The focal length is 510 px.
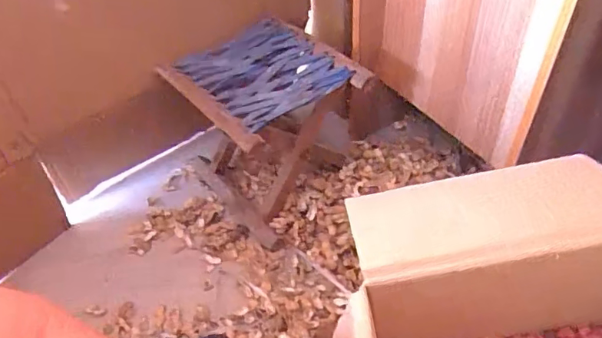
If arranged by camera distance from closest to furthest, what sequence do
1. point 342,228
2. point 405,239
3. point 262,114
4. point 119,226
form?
point 405,239, point 262,114, point 342,228, point 119,226

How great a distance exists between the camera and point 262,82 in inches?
30.47

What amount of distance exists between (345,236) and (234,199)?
0.784 feet

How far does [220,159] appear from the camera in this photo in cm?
97.2

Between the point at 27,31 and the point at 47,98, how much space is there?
11.1cm

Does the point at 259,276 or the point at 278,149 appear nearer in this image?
the point at 259,276

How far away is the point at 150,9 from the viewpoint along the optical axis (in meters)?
1.214

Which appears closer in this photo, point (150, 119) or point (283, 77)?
point (283, 77)

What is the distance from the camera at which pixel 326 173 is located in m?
0.928

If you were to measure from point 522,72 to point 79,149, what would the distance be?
71.8cm

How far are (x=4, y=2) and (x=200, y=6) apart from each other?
0.576 m

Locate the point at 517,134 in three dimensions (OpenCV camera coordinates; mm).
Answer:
(295, -47, 694)

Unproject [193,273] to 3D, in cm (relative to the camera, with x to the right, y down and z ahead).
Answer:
(-18.1, 17.6, 85.8)

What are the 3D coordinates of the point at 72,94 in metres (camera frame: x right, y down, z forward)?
(-0.363, -0.118, 0.806)

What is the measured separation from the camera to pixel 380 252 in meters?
0.362

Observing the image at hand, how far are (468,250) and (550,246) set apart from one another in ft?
0.180

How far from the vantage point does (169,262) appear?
86.9 cm

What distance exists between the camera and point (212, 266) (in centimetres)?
85.5

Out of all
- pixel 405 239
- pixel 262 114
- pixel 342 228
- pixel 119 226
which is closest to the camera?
pixel 405 239

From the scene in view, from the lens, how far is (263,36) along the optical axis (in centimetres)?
84.0

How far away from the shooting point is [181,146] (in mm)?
1066

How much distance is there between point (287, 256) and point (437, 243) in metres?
0.503

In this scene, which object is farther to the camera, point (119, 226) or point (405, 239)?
point (119, 226)
